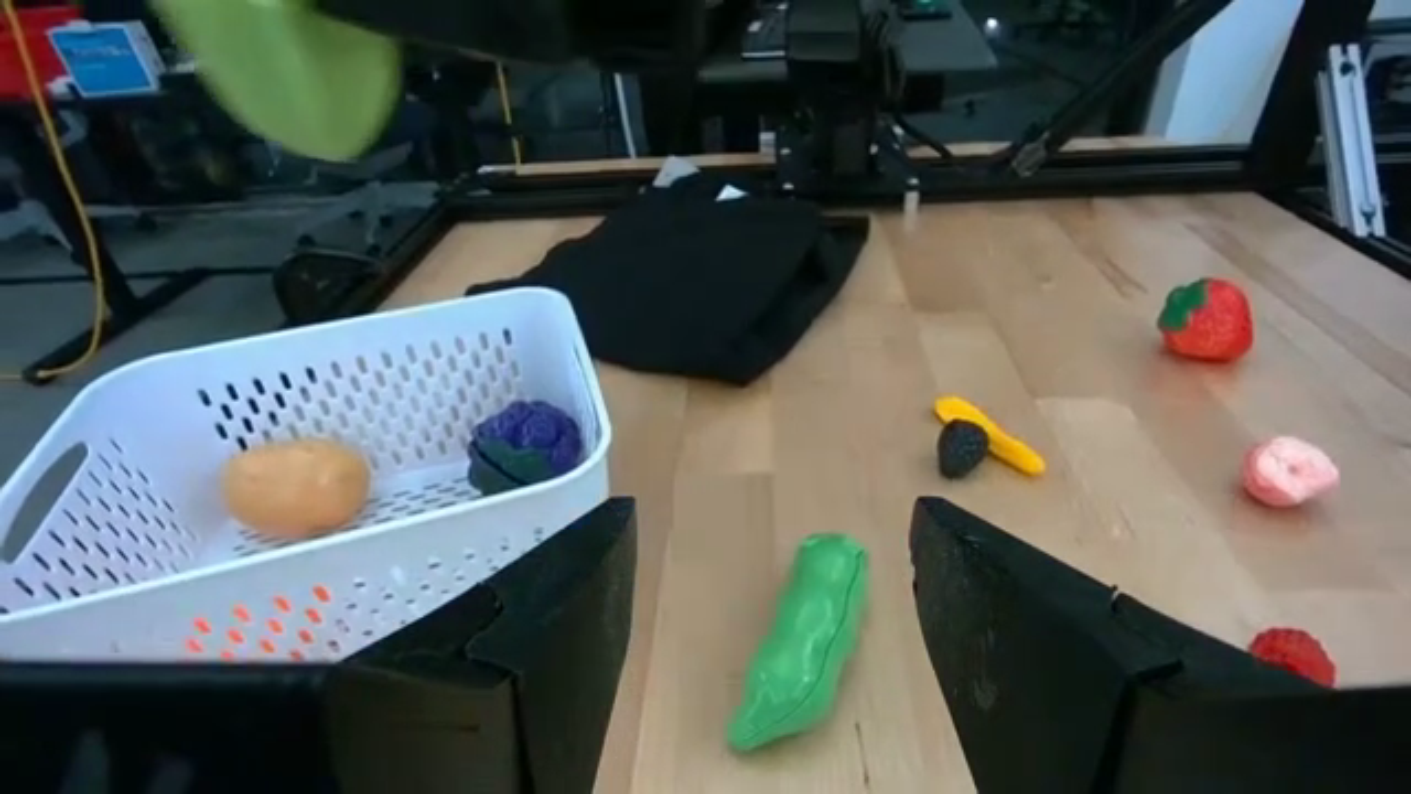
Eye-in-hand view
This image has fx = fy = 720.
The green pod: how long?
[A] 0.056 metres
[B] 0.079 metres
[B] 0.079 metres
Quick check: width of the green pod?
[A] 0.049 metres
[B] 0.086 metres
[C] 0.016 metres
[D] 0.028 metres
[D] 0.028 metres
